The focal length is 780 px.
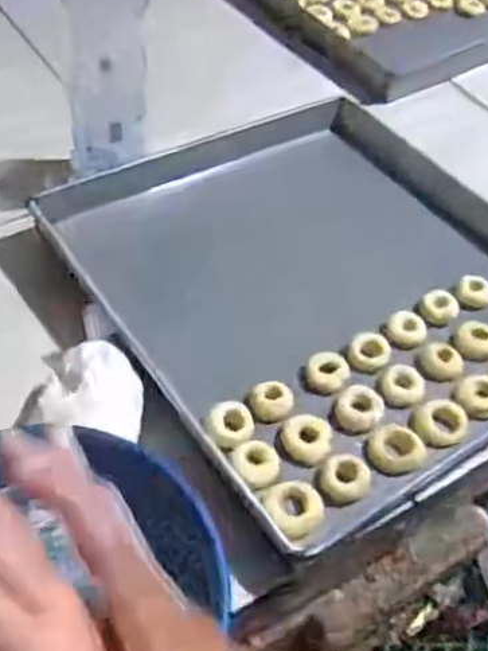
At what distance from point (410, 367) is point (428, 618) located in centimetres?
26.2

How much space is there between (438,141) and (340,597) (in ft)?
2.31

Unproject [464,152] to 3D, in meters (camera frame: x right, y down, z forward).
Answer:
(0.326, -0.256, 1.160)

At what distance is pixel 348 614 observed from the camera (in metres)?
0.74

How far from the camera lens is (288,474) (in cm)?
68.6

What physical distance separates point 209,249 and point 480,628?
541 mm

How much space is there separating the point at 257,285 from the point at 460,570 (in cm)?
43.4

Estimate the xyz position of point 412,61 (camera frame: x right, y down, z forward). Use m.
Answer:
(0.248, -0.390, 1.151)

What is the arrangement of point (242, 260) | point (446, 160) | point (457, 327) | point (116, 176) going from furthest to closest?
1. point (446, 160)
2. point (242, 260)
3. point (116, 176)
4. point (457, 327)

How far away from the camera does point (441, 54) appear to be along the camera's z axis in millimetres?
1159

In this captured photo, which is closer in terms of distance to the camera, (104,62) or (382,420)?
(382,420)

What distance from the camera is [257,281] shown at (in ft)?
3.42

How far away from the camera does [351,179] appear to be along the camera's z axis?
3.280ft

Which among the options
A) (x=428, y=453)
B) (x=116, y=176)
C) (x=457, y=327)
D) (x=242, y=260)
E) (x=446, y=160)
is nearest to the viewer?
(x=428, y=453)

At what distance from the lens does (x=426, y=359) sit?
2.579 feet

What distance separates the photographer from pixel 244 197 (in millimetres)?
1002

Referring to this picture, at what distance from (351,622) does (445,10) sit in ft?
3.17

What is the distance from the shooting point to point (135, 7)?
0.84 meters

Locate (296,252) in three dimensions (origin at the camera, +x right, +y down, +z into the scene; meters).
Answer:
(0.069, -0.098, 1.038)

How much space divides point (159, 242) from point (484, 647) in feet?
1.92

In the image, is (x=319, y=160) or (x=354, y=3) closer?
(x=319, y=160)

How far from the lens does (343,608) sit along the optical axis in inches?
29.24

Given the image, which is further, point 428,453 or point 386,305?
point 386,305
